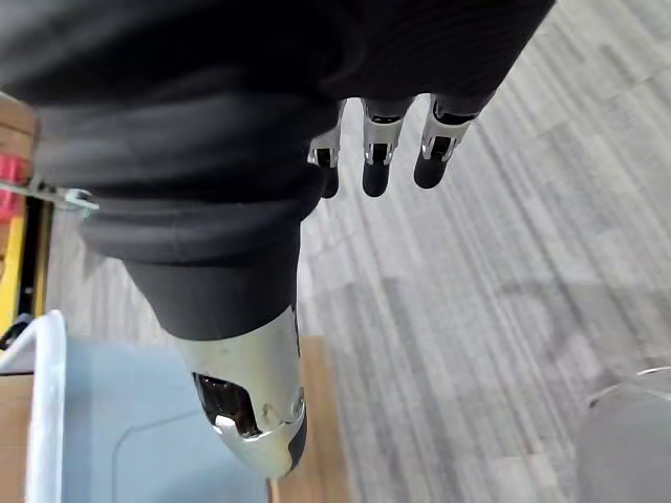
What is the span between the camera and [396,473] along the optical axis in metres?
0.57

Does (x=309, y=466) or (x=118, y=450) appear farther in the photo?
(x=309, y=466)

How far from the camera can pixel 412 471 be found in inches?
21.81

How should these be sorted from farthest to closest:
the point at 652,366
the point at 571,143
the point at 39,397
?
1. the point at 571,143
2. the point at 652,366
3. the point at 39,397

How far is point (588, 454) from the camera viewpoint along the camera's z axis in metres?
0.42

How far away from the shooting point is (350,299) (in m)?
0.70

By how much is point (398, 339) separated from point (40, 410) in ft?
1.71

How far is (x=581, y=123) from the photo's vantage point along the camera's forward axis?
0.51 metres

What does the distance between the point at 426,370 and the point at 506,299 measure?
0.19 metres

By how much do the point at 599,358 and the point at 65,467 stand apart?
64.6 centimetres

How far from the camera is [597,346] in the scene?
444mm

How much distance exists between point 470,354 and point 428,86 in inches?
21.66

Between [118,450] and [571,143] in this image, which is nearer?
[118,450]

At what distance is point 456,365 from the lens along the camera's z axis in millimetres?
547

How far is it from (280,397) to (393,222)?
625 mm

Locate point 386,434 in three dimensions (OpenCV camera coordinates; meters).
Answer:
(0.112, 0.320, 0.594)

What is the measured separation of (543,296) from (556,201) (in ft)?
0.51

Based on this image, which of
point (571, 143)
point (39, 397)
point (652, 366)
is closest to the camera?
point (39, 397)

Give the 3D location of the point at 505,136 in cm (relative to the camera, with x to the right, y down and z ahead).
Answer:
(32.8, -23.2, 57.8)

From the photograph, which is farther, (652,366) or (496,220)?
(496,220)

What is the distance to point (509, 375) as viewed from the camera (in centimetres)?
50.0

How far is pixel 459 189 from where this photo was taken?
608 millimetres

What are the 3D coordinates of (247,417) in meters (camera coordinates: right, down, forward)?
(-0.020, 0.040, 0.081)
